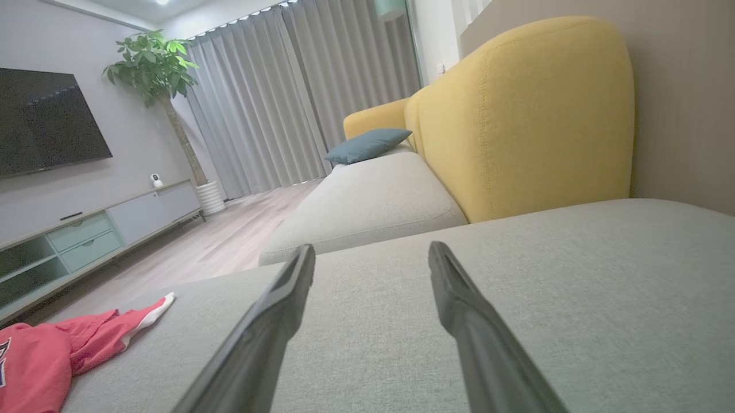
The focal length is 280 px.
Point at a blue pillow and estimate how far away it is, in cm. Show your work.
Location: (360, 148)
Edges: (331, 161), (405, 130)
Size in pixels = √((405 − 331)² + (161 − 130)²) = 80 px
True size ≈ 52.2 cm
Distance = focal length × true size ÷ size in pixels = 280 × 52.2 ÷ 80 = 182.7 cm
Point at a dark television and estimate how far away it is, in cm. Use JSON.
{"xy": [52, 138], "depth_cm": 199.2}
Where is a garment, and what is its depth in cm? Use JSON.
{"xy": [60, 356], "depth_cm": 34.0}
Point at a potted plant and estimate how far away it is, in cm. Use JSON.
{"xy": [151, 67], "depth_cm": 274.0}
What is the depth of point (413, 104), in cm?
175.5
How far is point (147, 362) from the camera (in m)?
0.34
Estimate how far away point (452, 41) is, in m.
1.69
